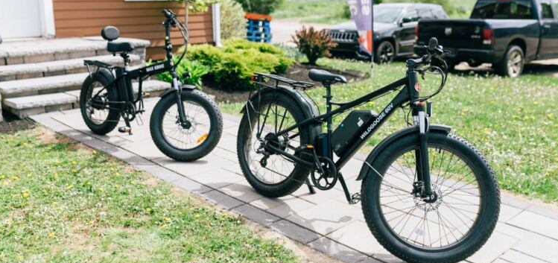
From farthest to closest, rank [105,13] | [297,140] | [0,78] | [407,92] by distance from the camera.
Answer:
[105,13] > [0,78] > [297,140] > [407,92]

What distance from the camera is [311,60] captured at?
1193 centimetres

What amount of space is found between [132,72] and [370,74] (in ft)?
20.8

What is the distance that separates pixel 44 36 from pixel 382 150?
25.2ft

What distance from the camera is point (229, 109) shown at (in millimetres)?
7961

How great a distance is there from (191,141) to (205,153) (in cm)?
49

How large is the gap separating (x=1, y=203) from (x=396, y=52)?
36.4ft

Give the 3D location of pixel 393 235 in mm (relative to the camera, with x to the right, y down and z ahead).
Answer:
(706, 638, 3511)

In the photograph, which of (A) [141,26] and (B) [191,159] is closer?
(B) [191,159]

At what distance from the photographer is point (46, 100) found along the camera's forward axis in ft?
23.8

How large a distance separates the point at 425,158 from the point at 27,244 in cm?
260

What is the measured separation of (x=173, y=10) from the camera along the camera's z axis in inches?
435

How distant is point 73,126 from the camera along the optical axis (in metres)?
6.76

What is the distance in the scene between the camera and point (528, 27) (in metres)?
12.0

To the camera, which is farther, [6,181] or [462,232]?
[6,181]

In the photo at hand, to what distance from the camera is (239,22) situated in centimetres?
1498

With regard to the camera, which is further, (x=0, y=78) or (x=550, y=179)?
(x=0, y=78)

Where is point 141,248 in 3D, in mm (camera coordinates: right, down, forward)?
(-894, 758, 3687)

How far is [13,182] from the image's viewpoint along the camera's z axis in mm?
4800

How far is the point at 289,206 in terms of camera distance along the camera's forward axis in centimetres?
445

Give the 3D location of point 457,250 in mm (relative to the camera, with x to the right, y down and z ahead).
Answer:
(1072, 718, 3437)

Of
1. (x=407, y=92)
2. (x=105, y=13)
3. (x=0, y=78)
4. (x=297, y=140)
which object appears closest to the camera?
(x=407, y=92)

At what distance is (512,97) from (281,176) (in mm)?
5545
